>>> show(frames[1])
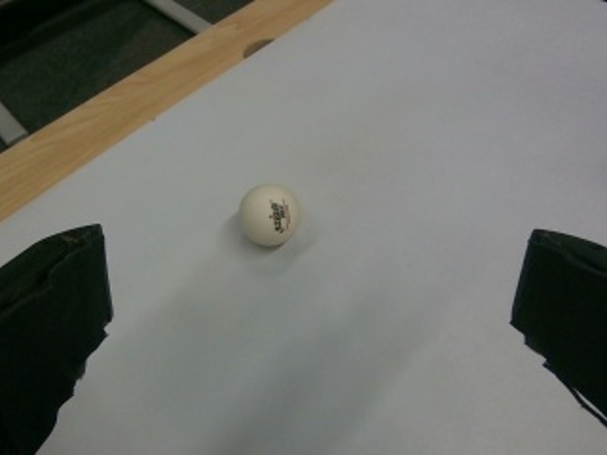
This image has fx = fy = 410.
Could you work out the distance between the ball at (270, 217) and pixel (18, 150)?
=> That's roughly 27.3 cm.
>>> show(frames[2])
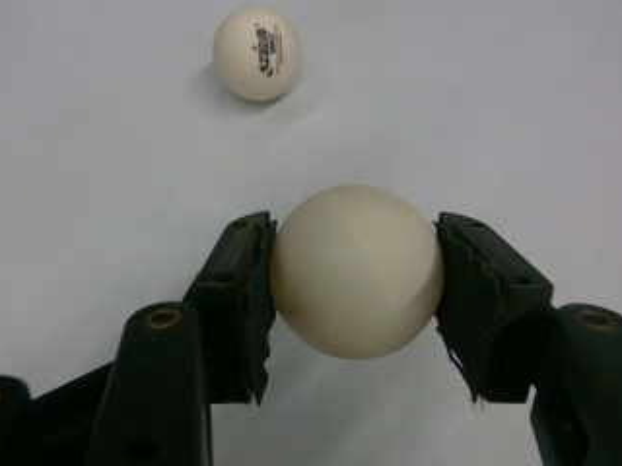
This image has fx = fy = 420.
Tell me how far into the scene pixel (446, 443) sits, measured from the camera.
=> Roughly 14.7 cm from the viewpoint.
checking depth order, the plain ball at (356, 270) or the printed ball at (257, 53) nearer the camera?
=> That's the plain ball.
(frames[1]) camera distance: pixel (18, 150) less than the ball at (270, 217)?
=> no
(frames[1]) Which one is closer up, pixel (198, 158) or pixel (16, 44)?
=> Looks like pixel (198, 158).
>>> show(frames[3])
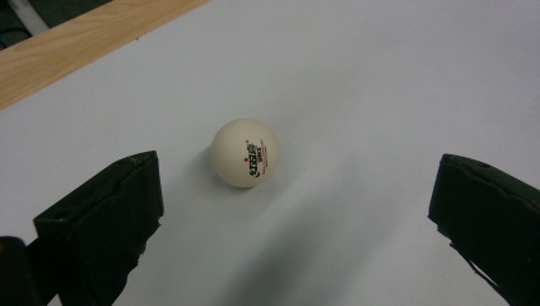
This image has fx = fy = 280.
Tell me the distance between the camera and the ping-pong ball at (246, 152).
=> It's roughly 14.6 cm from the lens.
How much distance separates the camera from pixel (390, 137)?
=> I'd say 19.6 cm.
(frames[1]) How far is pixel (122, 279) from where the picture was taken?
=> Roughly 26.4 cm.
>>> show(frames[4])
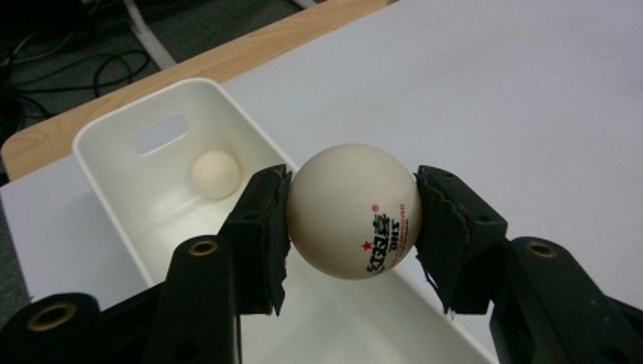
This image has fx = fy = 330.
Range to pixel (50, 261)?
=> The camera is 26.0 cm from pixel (50, 261).
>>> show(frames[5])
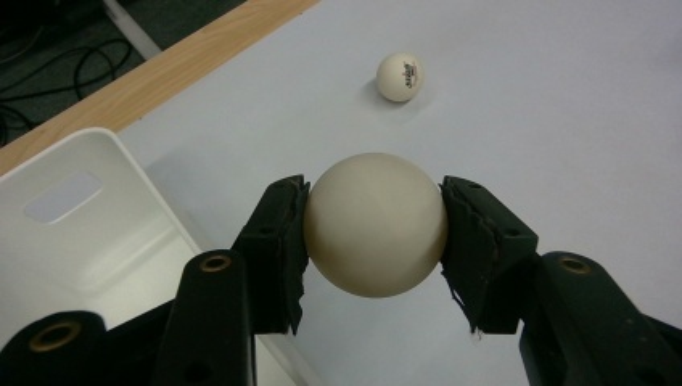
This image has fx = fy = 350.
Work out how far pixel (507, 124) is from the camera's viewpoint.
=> Estimated at 29.2 cm.
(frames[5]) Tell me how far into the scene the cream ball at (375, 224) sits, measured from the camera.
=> Close to 8.5 cm.
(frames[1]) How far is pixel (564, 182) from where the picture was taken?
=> 30.7 cm, roughly.
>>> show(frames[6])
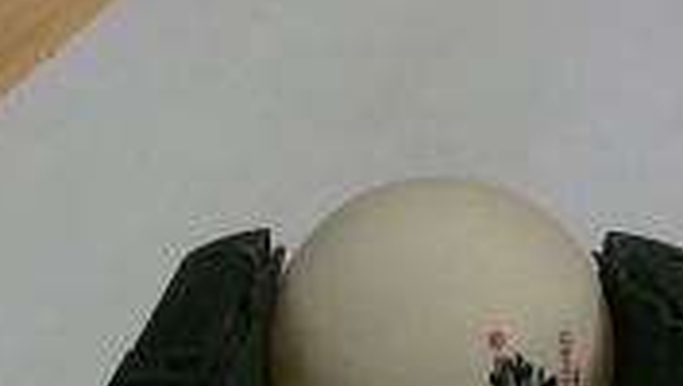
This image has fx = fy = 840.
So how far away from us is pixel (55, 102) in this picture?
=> Pixel (55, 102) sits about 38.0 cm away.
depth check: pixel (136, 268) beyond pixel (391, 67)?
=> no
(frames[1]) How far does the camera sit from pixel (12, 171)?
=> 34.5 cm, roughly.
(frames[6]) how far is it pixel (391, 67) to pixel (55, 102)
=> Approximately 15.0 cm.
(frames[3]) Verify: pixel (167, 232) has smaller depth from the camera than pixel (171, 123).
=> yes
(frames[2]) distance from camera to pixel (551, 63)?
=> Depth: 22.1 cm.
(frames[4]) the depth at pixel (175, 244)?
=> Depth: 26.4 cm.
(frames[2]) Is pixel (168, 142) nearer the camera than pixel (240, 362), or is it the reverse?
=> pixel (240, 362)
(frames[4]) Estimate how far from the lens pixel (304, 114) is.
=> 34.9 cm, roughly.
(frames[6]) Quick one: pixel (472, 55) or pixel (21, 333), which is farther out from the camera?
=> My answer is pixel (472, 55).
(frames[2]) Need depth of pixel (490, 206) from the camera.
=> Maybe 18.5 cm.
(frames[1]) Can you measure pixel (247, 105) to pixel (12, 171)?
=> Straight line: 21.7 cm.
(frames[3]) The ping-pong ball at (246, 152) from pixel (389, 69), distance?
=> They're about 15.4 cm apart.
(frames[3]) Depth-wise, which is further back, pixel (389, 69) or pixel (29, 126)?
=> Looks like pixel (389, 69).
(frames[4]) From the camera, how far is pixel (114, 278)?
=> Roughly 25.2 cm.
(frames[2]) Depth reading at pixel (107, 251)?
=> I'd say 17.5 cm.
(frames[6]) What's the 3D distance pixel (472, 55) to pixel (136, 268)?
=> My estimate is 17.2 cm.
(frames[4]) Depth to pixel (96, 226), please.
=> 27.6 cm or so.
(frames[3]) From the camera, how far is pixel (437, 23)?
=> About 25.9 cm from the camera.
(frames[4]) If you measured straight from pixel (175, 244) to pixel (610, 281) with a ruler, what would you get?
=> My estimate is 33.7 cm.
